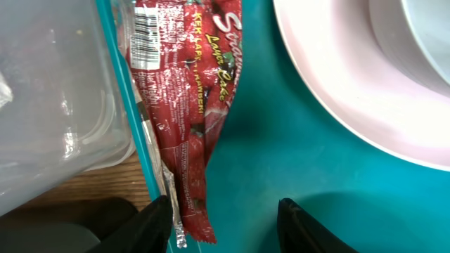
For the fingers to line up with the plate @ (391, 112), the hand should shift 3.4 in to the right.
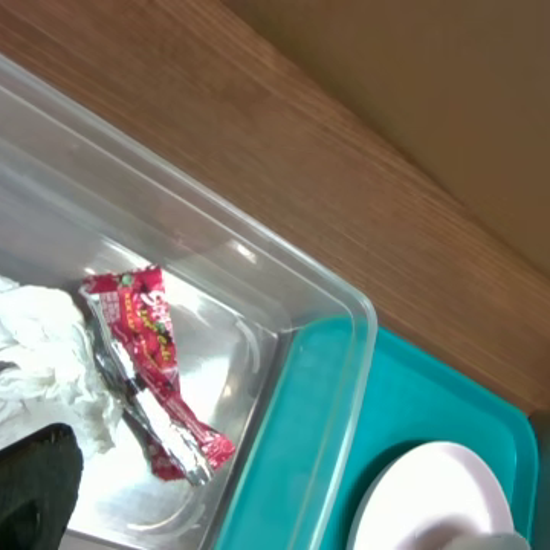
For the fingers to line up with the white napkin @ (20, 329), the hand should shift 6.4 in to the left.
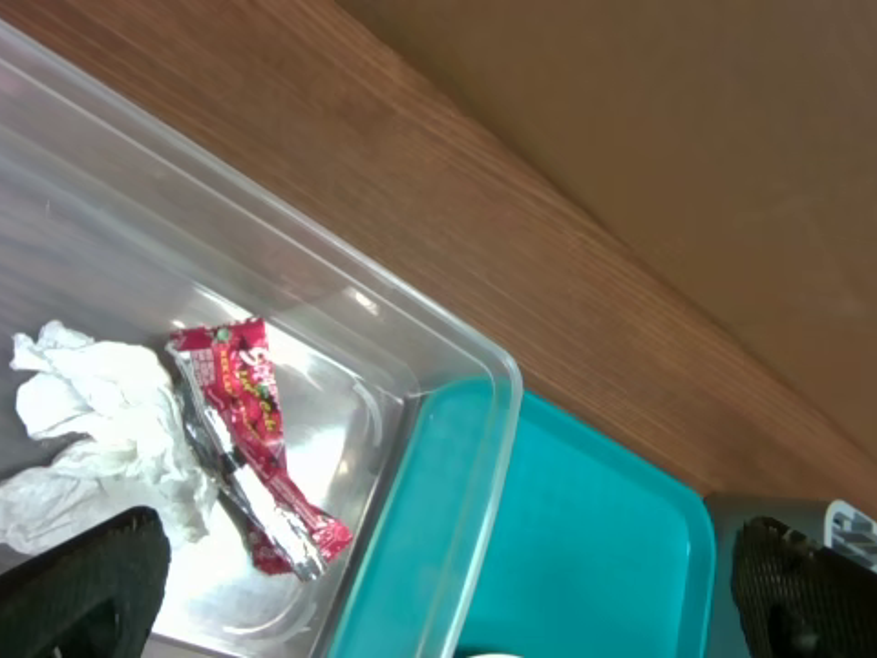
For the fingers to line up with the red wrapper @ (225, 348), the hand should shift 4.4 in to the left.
